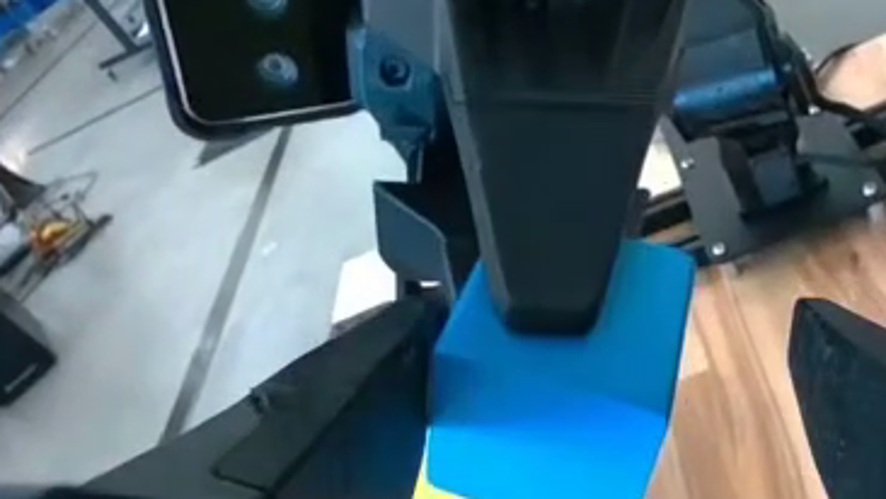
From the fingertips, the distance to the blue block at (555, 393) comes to 0.5 in.
